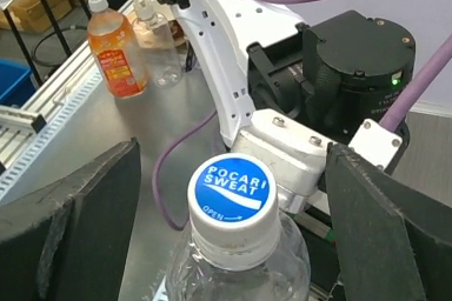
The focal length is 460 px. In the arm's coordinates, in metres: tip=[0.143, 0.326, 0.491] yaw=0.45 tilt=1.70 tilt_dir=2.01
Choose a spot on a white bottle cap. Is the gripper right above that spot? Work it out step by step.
White bottle cap: pixel (233, 207)
Where the gripper would land: (233, 163)
Gap right in the image ≈ 0.000 m
Gap up in the image ≈ -0.017 m
Image right, in the arm's axes = (cos(yaw), sin(yaw)) = (cos(0.45), sin(0.45)) = (0.900, 0.435)
Image up, in the arm's axes = (-sin(yaw), cos(yaw)) = (-0.435, 0.900)
Move = gap right * image right + gap up * image up = 0.000 * (0.900, 0.435) + (-0.017) * (-0.435, 0.900) = (0.007, -0.015) m
Goal = tip + move = (0.143, 0.326) + (0.007, -0.015) = (0.150, 0.311) m
Length of the move = sqrt(0.007^2 + (-0.015)^2) = 0.017 m
Lined up (within 0.02 m)? 0.017 < 0.02, so yes
